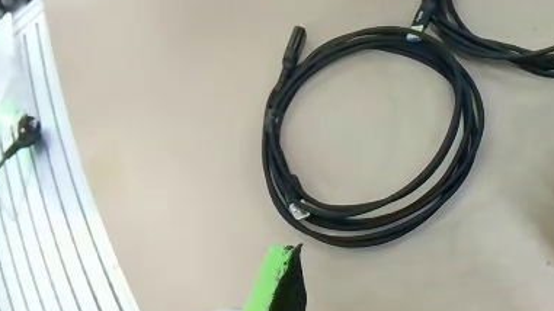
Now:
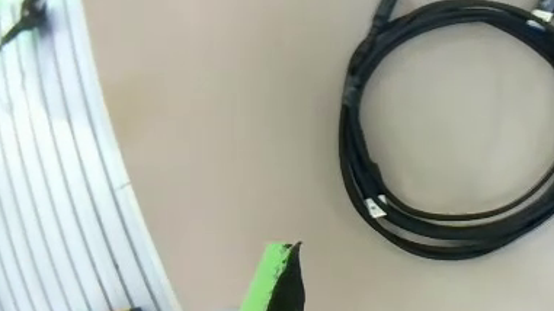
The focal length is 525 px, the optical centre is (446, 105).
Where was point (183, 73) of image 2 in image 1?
[143, 135]
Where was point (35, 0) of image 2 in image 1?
[30, 119]
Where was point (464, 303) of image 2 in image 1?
[389, 286]
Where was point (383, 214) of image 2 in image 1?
[305, 216]
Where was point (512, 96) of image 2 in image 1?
[405, 101]
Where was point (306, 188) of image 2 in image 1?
[243, 208]
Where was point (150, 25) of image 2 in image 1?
[116, 104]
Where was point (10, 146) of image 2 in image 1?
[17, 248]
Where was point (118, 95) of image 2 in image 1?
[94, 162]
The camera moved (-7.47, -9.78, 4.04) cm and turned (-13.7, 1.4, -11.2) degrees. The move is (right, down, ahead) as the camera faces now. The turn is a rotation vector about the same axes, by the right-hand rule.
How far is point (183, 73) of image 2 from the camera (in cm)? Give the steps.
Same point in image 1: (143, 135)
Lens distortion: too large to triangulate
Depth by eye ≈ 34.7 cm
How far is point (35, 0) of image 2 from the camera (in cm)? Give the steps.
Same point in image 1: (30, 119)
Lens distortion: too large to triangulate
Depth by eye ≈ 47.9 cm
